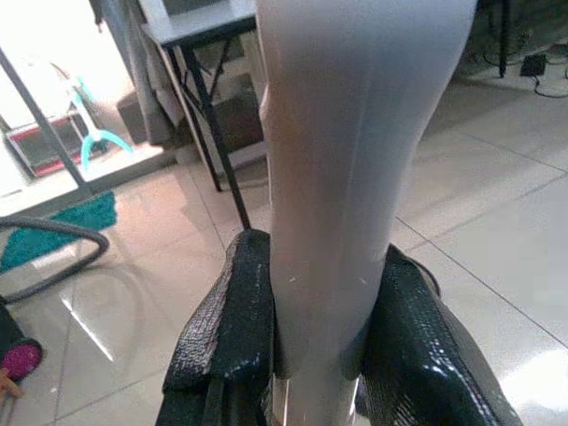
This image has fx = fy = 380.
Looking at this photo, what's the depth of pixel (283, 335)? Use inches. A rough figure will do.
The depth is 3 in.
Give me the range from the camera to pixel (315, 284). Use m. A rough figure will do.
Maybe 0.06 m.
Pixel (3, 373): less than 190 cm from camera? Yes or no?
Yes
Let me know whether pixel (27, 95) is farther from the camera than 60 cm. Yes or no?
Yes
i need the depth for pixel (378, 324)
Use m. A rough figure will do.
That's 0.07 m.
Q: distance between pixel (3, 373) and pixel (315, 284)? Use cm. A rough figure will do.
Looks like 110 cm.
